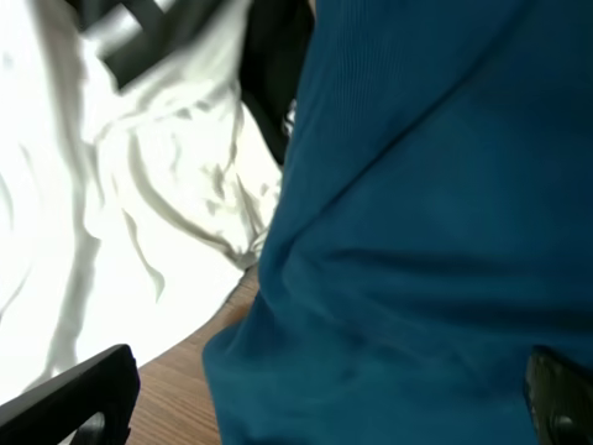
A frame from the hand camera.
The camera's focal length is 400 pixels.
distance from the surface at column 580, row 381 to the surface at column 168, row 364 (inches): 10
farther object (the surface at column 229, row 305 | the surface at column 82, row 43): surface at column 229, row 305
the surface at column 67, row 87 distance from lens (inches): 7
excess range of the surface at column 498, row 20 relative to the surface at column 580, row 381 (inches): 3
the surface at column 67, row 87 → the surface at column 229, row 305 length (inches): 5
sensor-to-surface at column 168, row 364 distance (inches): 11
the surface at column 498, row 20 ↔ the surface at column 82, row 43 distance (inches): 6
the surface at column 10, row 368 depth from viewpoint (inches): 10
